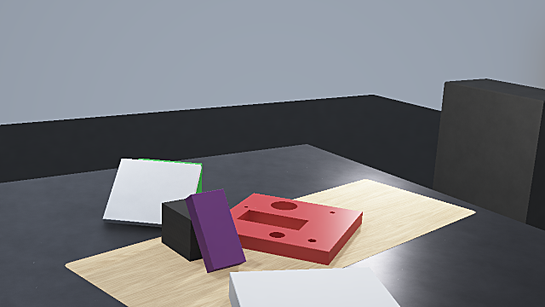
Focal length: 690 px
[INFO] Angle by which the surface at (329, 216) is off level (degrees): 1
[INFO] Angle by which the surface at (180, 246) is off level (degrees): 90
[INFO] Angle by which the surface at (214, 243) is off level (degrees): 54
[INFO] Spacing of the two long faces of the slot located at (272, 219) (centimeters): 4.6
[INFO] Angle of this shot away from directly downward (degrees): 75
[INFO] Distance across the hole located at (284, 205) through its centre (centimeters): 4.2
